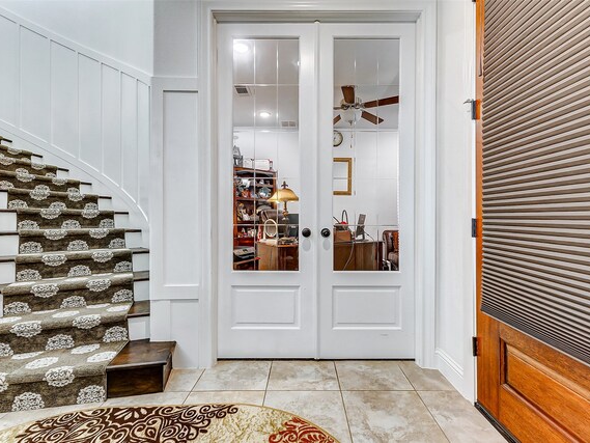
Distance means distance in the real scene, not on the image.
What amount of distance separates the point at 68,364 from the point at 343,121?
7.66 ft

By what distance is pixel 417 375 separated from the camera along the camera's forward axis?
204cm

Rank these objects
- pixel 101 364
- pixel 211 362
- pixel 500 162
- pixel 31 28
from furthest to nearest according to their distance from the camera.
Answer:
pixel 31 28 → pixel 211 362 → pixel 101 364 → pixel 500 162

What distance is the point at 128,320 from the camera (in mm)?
2110

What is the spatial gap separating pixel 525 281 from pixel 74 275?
2962 millimetres

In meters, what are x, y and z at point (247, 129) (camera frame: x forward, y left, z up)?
(2.31, 0.36, 0.70)

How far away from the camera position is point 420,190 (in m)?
2.22

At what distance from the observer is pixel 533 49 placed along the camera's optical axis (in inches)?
48.7

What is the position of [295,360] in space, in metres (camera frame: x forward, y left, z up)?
(2.27, 0.00, -1.04)

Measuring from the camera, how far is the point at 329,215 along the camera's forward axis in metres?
2.29

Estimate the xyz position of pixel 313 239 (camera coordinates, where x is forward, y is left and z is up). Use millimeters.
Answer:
(2301, -145, -134)

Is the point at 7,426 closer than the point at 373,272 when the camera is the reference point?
Yes

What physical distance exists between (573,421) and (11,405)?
104 inches

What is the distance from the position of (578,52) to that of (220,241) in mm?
2153

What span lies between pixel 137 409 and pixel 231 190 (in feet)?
4.79

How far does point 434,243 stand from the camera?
2122mm

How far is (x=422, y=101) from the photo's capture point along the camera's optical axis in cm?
218

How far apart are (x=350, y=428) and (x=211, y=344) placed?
1107 mm

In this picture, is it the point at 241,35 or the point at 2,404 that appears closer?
the point at 2,404

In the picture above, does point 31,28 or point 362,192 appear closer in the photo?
point 362,192

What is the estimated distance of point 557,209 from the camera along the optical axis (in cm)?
113

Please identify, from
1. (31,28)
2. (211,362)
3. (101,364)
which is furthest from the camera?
(31,28)

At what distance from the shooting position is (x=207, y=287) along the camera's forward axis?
7.14 ft
